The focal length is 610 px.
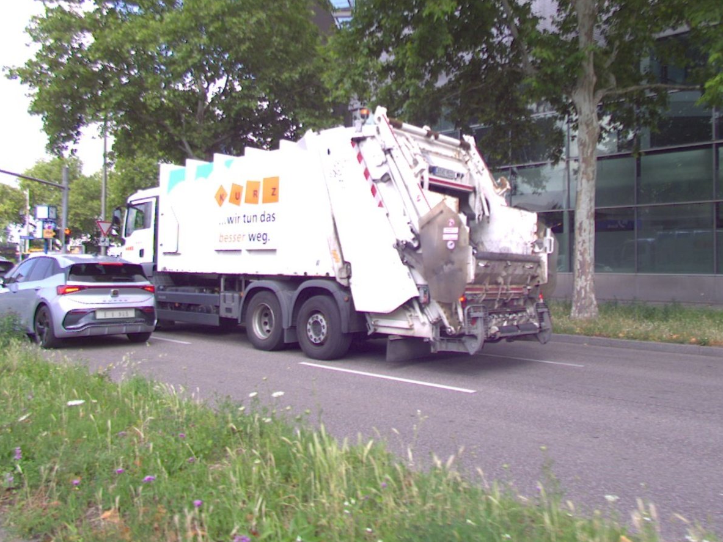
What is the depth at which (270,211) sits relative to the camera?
1020 cm

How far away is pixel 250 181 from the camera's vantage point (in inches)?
416

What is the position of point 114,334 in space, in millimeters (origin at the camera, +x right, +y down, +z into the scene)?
(-3258, 816, 8237)

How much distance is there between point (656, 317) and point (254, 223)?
6353 mm

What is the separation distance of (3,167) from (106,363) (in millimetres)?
21749

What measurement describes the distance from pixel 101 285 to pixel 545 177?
20.5 ft

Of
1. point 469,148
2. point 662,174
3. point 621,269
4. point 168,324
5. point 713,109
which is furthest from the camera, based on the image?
point 713,109

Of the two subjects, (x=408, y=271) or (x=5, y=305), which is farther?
(x=5, y=305)

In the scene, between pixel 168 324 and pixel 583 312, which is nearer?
pixel 583 312

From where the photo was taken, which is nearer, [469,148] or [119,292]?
[469,148]

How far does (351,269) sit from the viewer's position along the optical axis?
901 centimetres

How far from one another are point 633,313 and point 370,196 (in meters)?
3.78

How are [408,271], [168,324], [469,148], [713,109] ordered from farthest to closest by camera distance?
1. [713,109]
2. [168,324]
3. [408,271]
4. [469,148]

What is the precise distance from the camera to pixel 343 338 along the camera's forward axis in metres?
9.03

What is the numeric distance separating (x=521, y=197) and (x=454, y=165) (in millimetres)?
938

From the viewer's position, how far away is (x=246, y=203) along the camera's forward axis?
1067cm

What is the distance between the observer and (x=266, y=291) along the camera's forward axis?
484 inches

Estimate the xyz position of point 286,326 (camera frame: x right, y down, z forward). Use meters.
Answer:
(-1.25, 0.90, 10.34)

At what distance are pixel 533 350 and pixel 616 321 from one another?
1032mm

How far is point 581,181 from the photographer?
8.13 m

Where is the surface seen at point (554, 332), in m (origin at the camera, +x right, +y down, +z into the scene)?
(2.19, 0.68, 6.87)

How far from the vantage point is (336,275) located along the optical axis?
9063 mm

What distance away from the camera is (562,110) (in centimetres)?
1710
